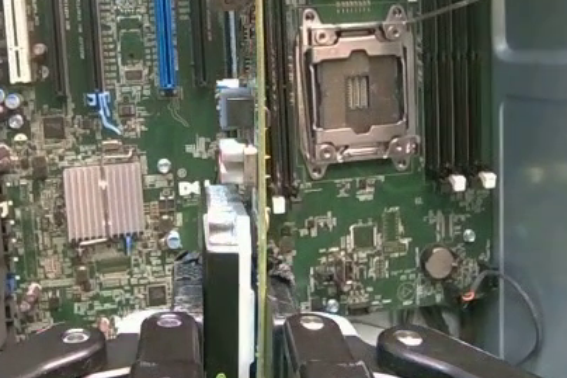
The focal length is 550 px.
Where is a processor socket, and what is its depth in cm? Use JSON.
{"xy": [355, 79], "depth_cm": 33.7}
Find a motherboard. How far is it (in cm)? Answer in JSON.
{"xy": [110, 61], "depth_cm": 31.9}
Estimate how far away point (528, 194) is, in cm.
32.8
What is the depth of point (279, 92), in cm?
33.1
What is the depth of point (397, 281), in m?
0.355
